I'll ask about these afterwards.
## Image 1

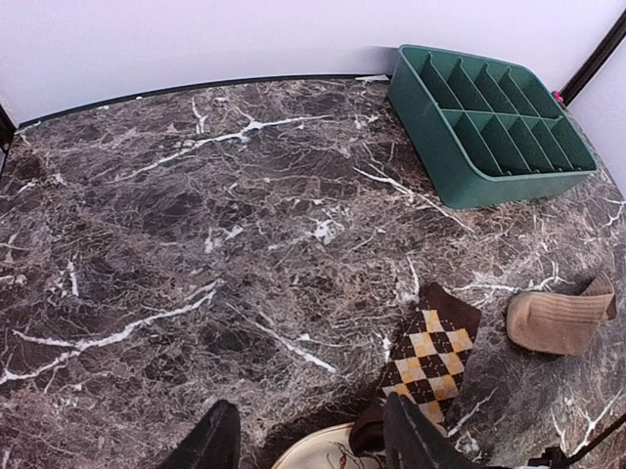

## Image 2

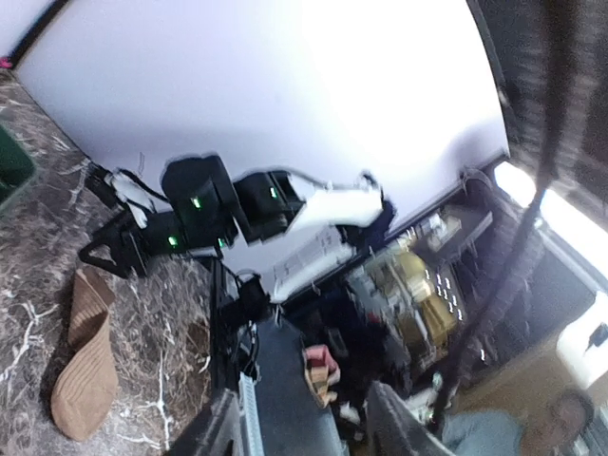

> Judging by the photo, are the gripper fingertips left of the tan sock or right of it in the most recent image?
Right
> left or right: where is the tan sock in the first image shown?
Right
